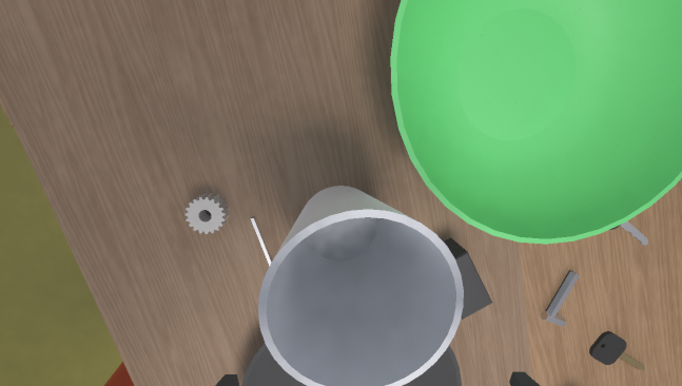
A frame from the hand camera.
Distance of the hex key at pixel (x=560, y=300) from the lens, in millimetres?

Approx. 258 millimetres.

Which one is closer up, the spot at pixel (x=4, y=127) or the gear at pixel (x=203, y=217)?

The gear at pixel (x=203, y=217).

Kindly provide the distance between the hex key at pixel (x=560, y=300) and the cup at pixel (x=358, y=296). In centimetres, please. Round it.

Approx. 17 centimetres.

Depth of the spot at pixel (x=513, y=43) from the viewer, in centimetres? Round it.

Approx. 22 centimetres.

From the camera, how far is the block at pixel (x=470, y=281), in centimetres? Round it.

Approx. 22 centimetres.

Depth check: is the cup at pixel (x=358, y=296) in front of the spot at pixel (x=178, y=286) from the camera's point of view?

Yes.

